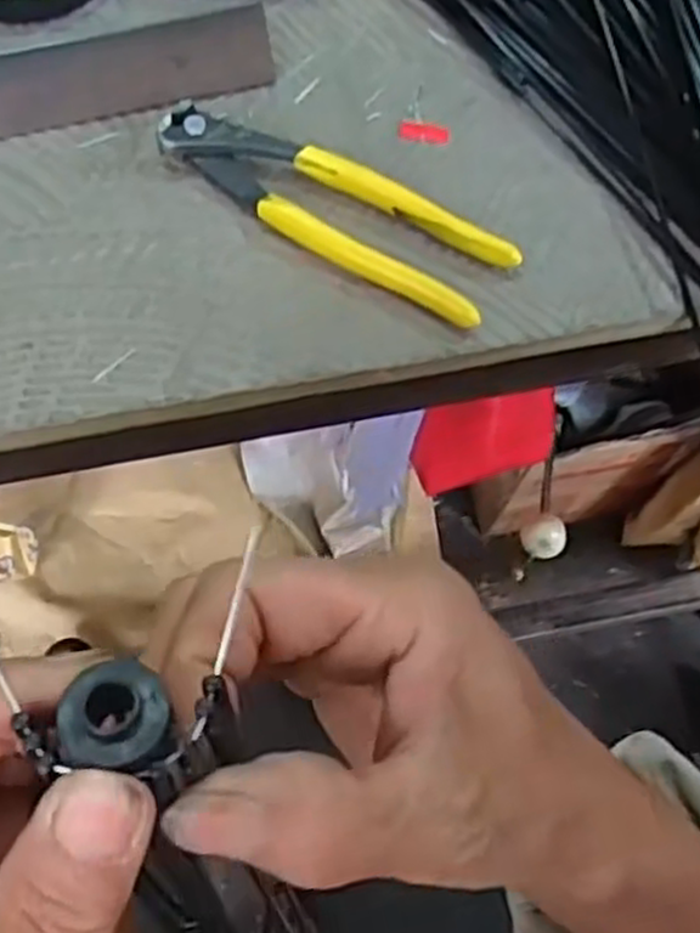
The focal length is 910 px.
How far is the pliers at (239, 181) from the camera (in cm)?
39.1
